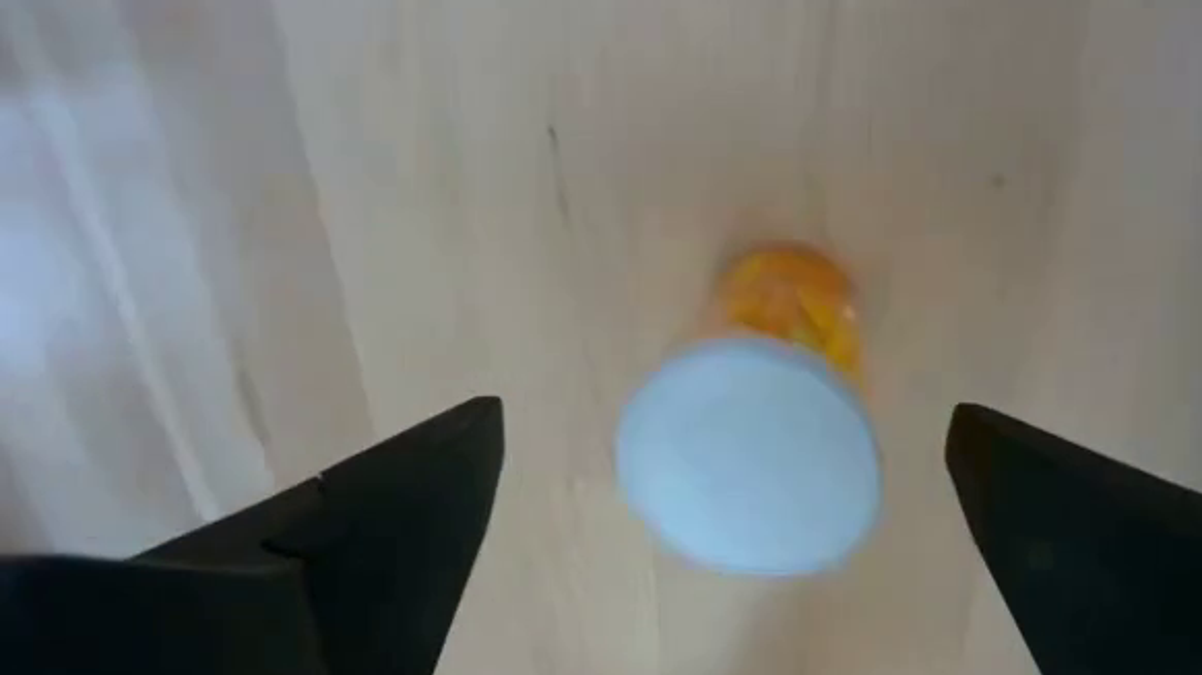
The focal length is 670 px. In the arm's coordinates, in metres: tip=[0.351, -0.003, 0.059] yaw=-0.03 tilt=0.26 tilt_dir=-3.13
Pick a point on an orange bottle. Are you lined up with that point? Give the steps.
Orange bottle: pixel (754, 438)
Where the gripper would land: (728, 436)
Gap right in the picture ~ 0.005 m
Gap up in the picture ~ 0.002 m
Picture right, in the arm's axes = (cos(yaw), sin(yaw)) = (cos(-0.03), sin(-0.03)) = (1.000, -0.030)
Picture up, in the arm's axes = (-sin(yaw), cos(yaw)) = (0.030, 1.000)
Move = gap right * picture right + gap up * picture up = 0.005 * (1.000, -0.030) + 0.002 * (0.030, 1.000) = (0.005, 0.002) m
Target = tip + move = (0.351, -0.003) + (0.005, 0.002) = (0.356, -0.001) m
Distance to move = sqrt(0.005**2 + 0.002**2) = 0.005 m
Lined up (within 0.02 m)? 0.005 < 0.02, so yes
